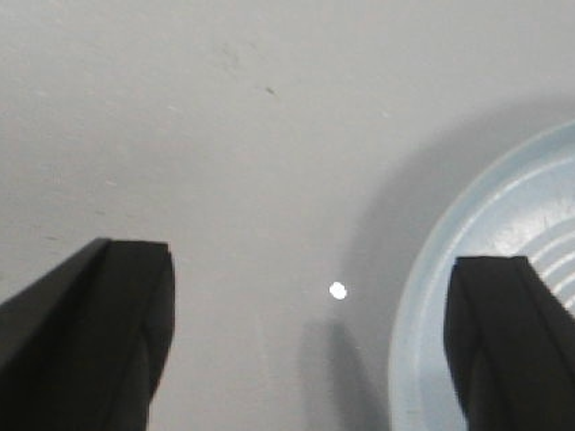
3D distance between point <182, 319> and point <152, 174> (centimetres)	5
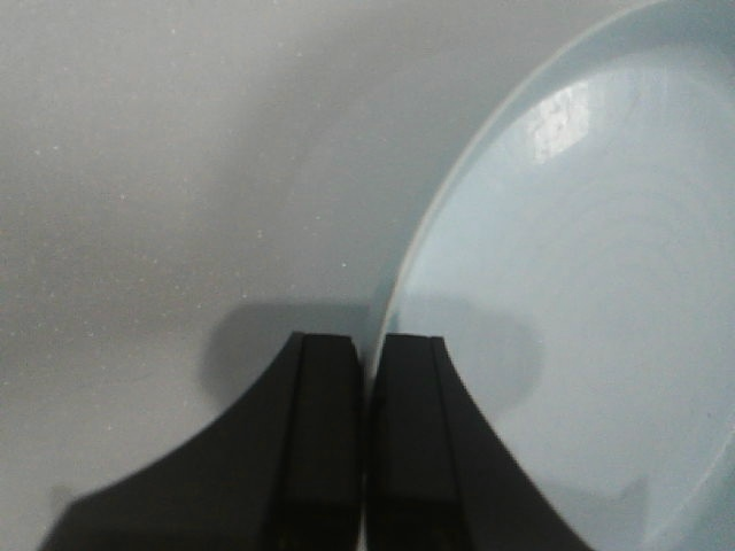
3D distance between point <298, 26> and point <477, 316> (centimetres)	8
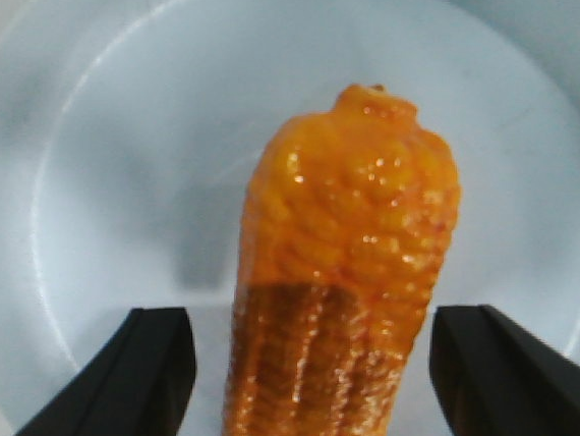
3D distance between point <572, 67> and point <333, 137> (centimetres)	7
